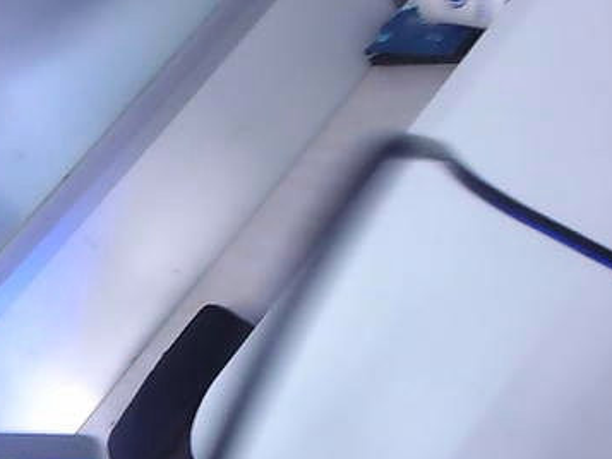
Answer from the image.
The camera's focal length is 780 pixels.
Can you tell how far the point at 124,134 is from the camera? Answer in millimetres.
689 millimetres
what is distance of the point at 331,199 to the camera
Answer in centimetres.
67.8 centimetres
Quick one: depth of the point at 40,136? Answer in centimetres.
66.6 centimetres
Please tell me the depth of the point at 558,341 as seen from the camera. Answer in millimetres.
361 millimetres
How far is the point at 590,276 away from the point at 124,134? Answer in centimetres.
44.4 centimetres
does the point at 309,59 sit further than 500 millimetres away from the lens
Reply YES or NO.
YES
